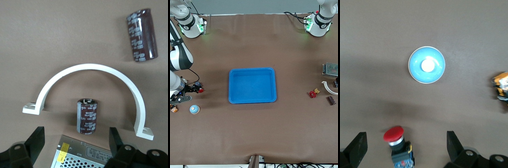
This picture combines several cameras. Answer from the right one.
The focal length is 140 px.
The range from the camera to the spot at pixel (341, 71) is 0.24 meters.
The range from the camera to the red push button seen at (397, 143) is 0.23 meters.
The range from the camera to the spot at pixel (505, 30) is 0.24 meters.
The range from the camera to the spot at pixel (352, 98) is 0.25 meters.
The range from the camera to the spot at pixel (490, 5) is 0.24 meters.
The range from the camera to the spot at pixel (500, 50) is 0.25 meters.
